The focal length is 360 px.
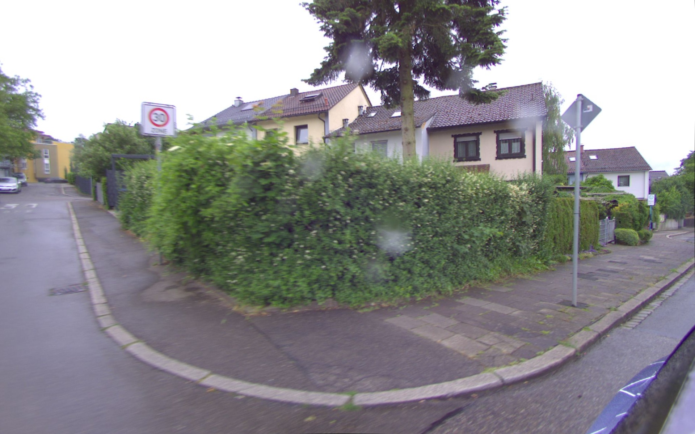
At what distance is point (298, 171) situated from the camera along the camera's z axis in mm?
5093

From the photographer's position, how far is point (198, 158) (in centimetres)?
557

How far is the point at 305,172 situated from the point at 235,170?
97 centimetres

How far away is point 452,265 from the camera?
632 cm

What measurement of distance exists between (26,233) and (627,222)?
2377cm

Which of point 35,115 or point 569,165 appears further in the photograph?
point 35,115

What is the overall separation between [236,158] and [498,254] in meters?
5.65

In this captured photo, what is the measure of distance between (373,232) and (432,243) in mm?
1215

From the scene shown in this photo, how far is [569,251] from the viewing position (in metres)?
10.8

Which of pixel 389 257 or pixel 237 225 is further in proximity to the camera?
pixel 389 257

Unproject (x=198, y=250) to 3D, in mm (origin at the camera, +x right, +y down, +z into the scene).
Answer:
(-2351, 588, 5853)

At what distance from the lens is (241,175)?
17.1ft

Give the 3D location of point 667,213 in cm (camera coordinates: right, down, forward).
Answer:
(3511, 11, 3882)

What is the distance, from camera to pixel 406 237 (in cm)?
557

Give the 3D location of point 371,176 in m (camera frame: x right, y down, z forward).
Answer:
(0.43, -0.52, 5.40)

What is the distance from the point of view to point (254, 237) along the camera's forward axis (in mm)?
4979

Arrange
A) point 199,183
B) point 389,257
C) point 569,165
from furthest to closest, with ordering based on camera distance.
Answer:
point 569,165 > point 389,257 > point 199,183

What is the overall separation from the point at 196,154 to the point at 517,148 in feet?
61.7

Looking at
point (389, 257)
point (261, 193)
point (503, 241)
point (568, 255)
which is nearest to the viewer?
point (261, 193)

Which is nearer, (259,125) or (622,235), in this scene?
(259,125)

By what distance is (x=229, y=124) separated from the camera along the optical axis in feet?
19.6

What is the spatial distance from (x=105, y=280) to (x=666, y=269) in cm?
1279

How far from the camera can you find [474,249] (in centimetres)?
695
